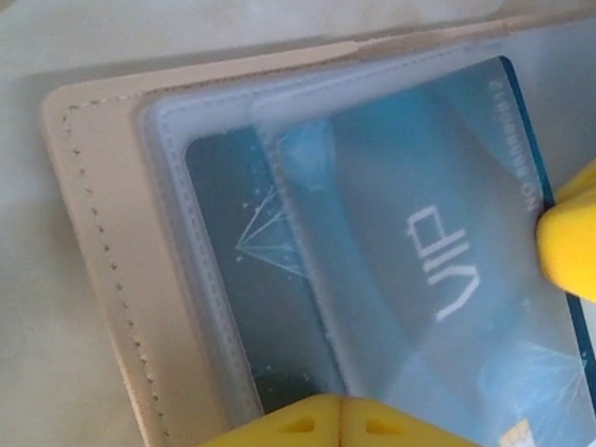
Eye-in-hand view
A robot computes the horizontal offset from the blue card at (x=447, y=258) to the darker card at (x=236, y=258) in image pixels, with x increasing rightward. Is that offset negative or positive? negative
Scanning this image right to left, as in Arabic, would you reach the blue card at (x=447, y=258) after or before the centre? before
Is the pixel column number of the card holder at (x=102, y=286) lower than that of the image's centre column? yes
